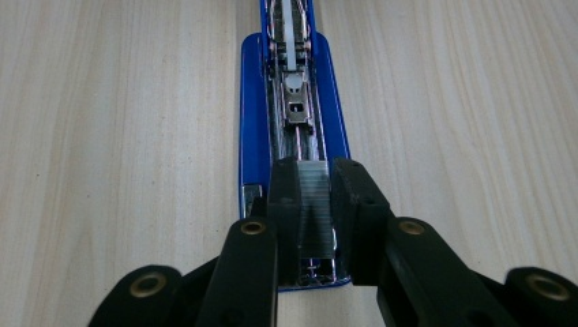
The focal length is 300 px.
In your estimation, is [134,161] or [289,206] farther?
[134,161]

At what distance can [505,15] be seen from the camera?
0.608 ft

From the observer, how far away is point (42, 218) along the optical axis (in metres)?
0.14

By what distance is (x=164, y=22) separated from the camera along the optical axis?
6.76 inches

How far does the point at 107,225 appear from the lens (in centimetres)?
14.3

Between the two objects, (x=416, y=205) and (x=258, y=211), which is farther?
(x=416, y=205)

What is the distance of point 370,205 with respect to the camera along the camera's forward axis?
7.4 cm

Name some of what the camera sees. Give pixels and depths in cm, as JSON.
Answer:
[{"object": "stapler", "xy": [255, 136], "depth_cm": 14.5}]

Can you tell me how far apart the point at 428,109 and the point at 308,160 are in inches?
3.66

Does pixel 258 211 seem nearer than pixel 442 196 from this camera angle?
Yes

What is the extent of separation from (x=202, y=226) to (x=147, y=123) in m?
0.06

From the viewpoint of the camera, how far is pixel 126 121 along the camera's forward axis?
0.16 metres

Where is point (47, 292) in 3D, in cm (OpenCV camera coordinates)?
(-11.1, 5.9, 13.5)

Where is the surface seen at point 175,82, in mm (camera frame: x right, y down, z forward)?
(-63, -45, 163)

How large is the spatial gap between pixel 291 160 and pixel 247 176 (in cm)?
3.9

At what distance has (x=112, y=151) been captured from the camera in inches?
5.98

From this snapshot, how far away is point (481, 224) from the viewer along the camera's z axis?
153 mm

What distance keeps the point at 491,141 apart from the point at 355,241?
134 millimetres
